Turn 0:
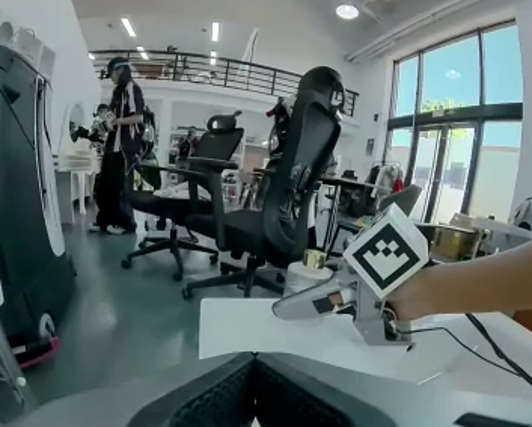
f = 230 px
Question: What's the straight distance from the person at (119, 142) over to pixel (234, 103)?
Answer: Somewhere around 3.92 metres.

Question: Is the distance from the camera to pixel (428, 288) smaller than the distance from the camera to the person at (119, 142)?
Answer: Yes.

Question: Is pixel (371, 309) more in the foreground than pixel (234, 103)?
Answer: Yes.

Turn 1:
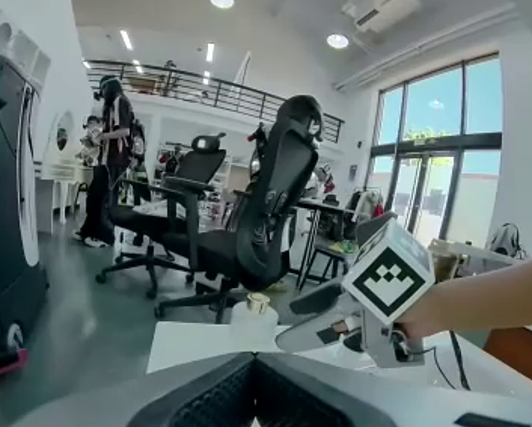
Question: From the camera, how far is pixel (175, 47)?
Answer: 4.83 metres, roughly.

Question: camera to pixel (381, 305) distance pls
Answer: Somewhere near 0.20 metres.

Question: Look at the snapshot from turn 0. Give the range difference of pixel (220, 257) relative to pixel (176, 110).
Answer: That's about -3.34 metres.

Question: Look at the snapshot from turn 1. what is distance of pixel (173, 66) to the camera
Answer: Roughly 4.99 metres.

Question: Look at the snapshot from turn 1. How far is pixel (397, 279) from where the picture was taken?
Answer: It's about 0.19 metres away.

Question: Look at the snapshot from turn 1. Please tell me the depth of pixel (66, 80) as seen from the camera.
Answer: The depth is 2.10 metres.

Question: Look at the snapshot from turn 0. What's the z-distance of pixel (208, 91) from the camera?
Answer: Roughly 4.87 metres from the viewpoint.

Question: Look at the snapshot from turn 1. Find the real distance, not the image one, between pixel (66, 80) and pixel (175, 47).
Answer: Roughly 3.65 metres.

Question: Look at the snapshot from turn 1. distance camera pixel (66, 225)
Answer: About 2.19 metres.

